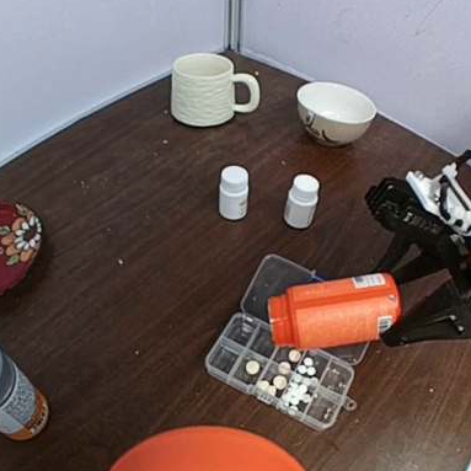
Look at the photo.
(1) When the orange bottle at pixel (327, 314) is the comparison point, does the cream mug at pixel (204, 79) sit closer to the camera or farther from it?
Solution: Farther
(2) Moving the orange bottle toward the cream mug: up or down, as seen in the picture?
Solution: Up
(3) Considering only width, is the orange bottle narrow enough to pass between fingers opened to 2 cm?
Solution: Nope
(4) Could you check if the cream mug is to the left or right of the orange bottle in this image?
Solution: Left
